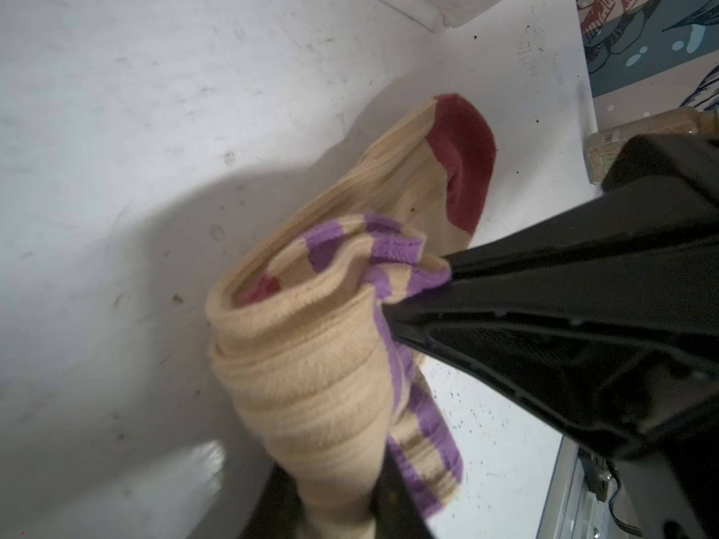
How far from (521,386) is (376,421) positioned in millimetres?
52

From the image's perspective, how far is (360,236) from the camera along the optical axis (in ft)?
0.254

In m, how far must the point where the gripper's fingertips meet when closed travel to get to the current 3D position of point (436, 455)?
0.036

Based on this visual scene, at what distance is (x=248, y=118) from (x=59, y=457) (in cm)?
8.7

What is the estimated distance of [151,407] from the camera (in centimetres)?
7.0

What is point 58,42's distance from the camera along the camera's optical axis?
56 millimetres

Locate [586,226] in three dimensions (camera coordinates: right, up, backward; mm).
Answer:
(58, 11, -84)

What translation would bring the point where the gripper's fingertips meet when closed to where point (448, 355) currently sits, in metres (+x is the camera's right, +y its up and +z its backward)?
(0.036, 0.024, -0.002)

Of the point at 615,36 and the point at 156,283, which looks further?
the point at 615,36

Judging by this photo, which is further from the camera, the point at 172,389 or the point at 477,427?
the point at 477,427

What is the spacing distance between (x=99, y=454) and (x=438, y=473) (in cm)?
9.4

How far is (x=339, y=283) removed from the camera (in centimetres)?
6.7

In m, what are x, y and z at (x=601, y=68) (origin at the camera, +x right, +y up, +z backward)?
(0.356, 0.280, -0.476)

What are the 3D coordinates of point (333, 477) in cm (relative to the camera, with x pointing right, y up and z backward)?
(-0.6, -4.0, -6.3)

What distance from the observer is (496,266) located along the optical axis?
0.289ft

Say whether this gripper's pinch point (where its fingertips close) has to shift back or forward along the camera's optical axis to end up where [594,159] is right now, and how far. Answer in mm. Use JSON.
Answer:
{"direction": "forward", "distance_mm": 298}

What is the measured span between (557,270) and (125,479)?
112 millimetres

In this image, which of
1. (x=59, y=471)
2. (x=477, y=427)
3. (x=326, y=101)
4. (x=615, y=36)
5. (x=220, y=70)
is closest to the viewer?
(x=59, y=471)

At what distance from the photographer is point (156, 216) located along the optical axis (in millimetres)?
68

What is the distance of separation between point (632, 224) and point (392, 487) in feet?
0.267

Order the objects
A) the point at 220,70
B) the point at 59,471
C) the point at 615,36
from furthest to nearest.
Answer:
the point at 615,36 > the point at 220,70 > the point at 59,471

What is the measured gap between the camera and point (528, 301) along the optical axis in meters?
0.076

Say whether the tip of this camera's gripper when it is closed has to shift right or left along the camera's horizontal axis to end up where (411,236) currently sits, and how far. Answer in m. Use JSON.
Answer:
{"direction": "right", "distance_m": 0.023}

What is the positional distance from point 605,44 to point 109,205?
639mm

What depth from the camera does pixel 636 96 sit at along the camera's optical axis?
1.542 feet

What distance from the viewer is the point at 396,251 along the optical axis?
3.20 inches

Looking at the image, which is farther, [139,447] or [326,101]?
[326,101]
